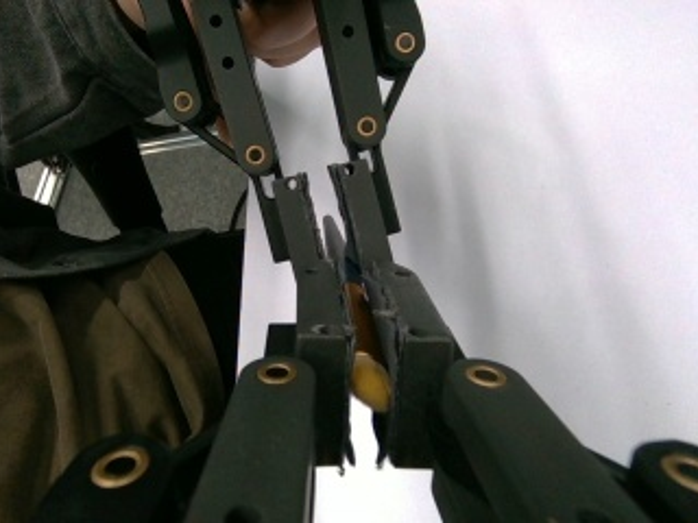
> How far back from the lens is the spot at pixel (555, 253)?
24.0 centimeters
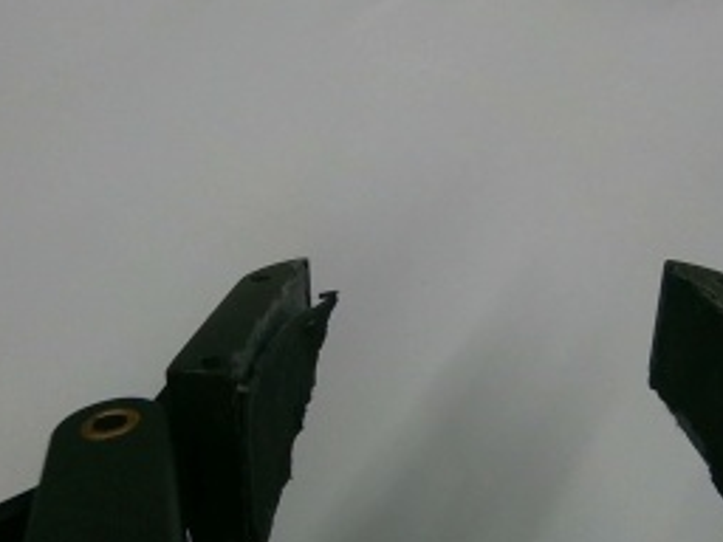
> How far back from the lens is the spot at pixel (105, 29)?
27.2 centimeters
